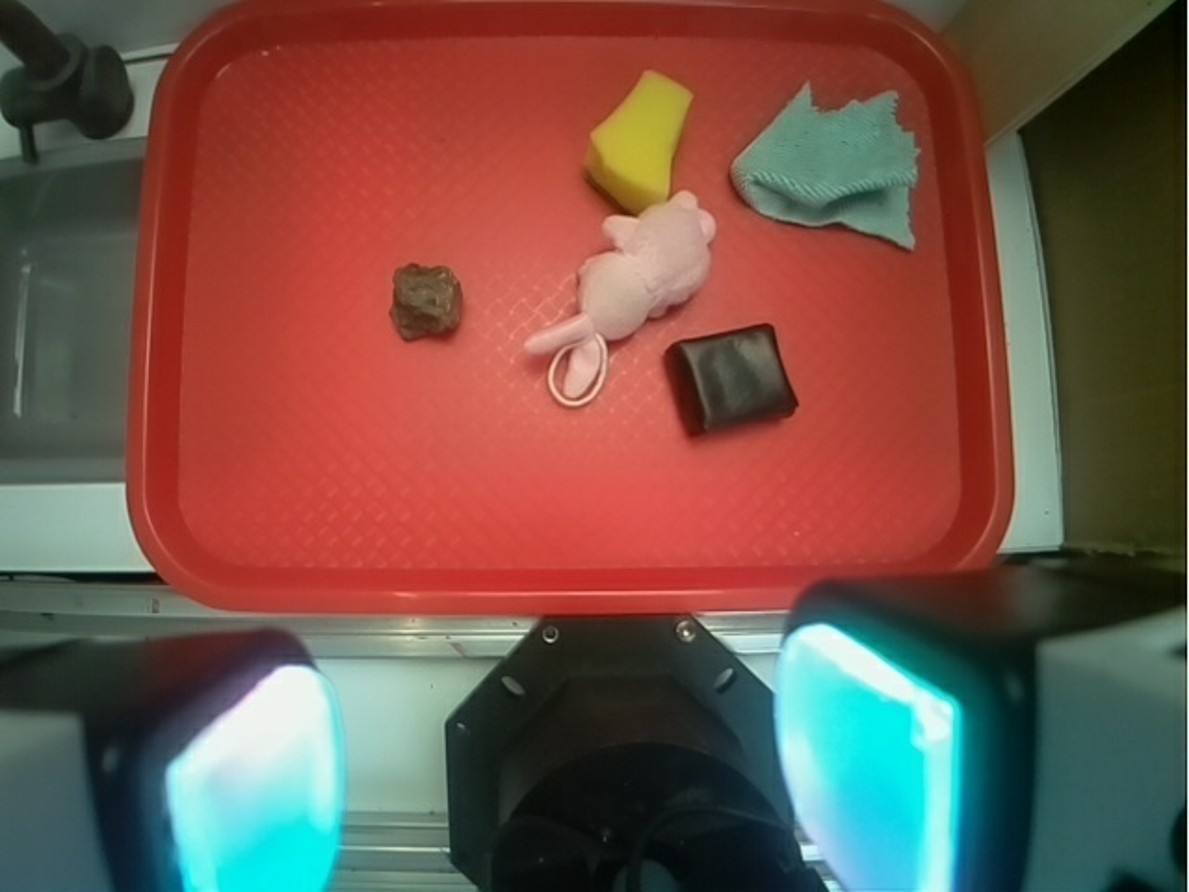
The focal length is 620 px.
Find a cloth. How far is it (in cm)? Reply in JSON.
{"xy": [831, 168], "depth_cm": 30.3}
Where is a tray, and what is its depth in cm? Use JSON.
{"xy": [314, 467], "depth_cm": 29.9}
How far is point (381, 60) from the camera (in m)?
0.313
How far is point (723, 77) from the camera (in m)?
0.315
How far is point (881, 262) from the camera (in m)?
0.309
